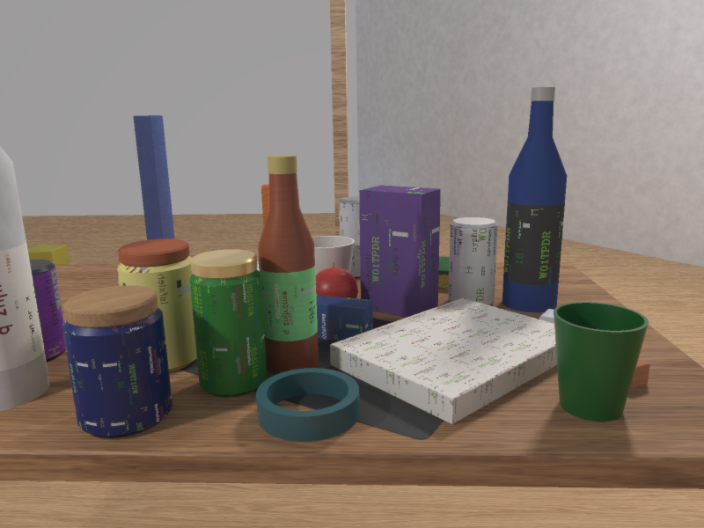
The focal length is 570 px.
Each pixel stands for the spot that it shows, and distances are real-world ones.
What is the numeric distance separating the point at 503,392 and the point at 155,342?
333mm

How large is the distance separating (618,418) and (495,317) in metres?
0.209

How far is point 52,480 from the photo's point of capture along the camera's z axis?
1.609 feet

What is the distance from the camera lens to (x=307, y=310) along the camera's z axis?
606mm

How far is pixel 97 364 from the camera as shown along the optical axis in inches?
18.85

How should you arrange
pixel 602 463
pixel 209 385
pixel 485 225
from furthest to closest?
1. pixel 485 225
2. pixel 209 385
3. pixel 602 463

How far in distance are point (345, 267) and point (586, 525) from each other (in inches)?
34.23

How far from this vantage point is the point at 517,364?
572 millimetres

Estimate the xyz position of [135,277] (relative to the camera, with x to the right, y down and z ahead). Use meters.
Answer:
(-0.225, 0.014, 0.594)

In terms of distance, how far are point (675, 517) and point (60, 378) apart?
4.280ft

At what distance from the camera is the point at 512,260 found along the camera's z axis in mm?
795

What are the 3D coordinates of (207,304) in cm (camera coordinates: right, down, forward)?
(-13.7, 3.9, 54.1)

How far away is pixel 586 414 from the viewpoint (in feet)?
1.695

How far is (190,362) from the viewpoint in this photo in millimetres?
638

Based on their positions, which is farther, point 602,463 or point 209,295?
point 209,295

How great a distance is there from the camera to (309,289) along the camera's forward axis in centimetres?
60.3

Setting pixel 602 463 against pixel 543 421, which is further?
pixel 543 421

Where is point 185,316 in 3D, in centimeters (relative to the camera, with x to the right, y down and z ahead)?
(-18.2, 5.7, 62.3)

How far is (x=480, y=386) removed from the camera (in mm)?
532

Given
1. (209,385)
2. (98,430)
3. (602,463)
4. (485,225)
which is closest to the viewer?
(602,463)

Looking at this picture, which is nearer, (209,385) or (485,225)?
(209,385)

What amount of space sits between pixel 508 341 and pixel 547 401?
92mm

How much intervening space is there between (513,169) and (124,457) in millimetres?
586
